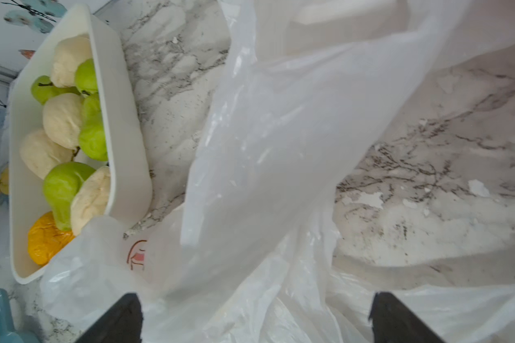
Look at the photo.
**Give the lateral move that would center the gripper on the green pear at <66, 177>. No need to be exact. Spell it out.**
left by twenty-five centimetres

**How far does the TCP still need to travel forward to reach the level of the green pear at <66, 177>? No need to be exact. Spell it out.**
twenty-six centimetres

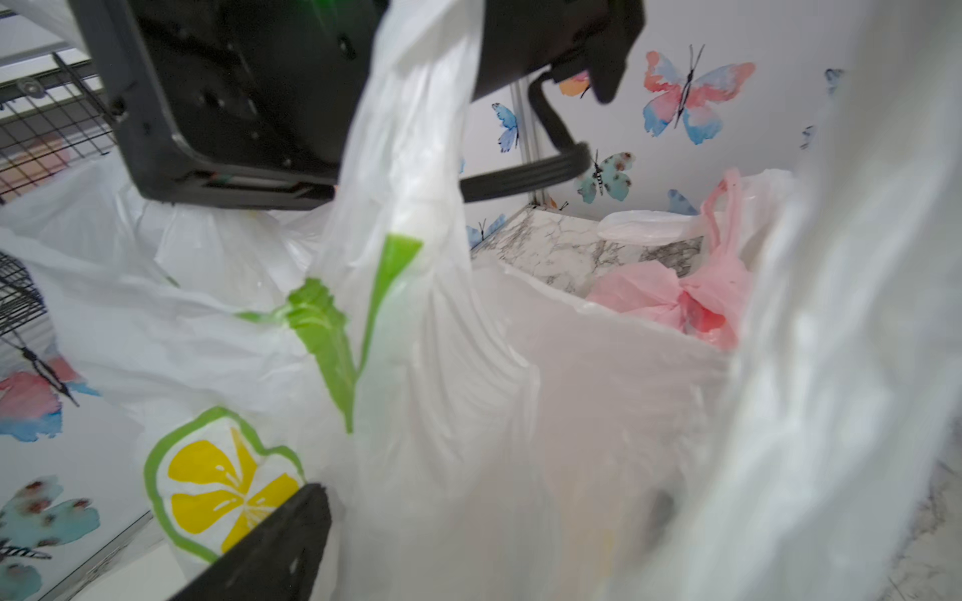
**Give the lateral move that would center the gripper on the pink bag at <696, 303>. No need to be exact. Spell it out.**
right by sixteen centimetres

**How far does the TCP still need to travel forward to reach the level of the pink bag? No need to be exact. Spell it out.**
seventeen centimetres

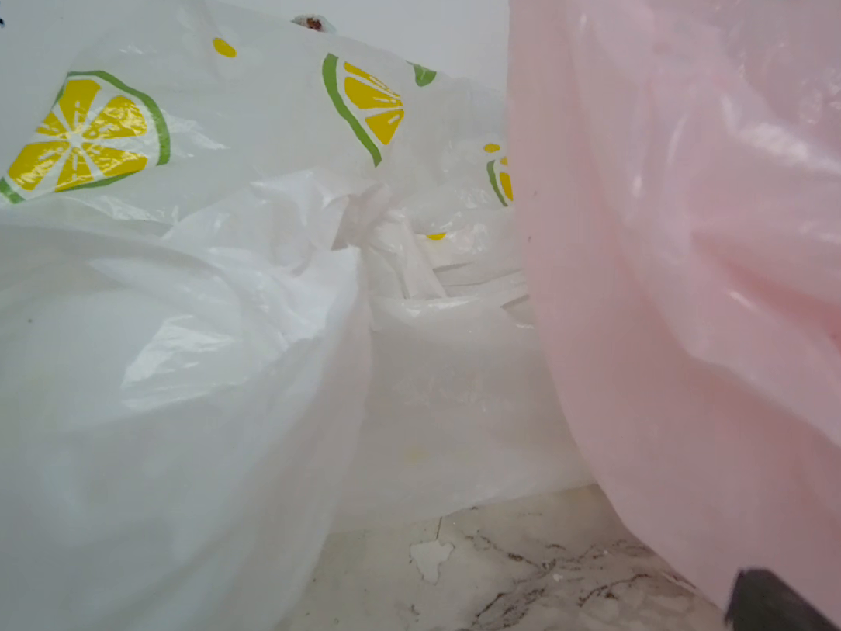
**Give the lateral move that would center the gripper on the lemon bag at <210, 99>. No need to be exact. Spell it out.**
left by twelve centimetres

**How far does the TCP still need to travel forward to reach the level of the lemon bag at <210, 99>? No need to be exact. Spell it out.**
nineteen centimetres

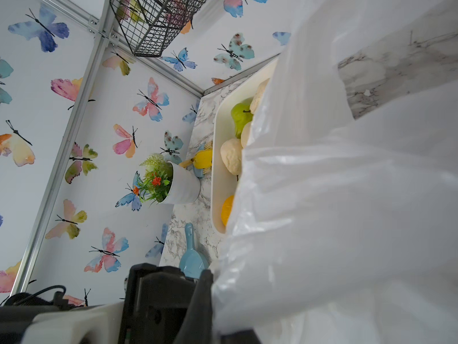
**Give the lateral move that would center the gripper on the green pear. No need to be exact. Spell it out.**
right by eight centimetres

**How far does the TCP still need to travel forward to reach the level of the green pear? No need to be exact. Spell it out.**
forty-three centimetres

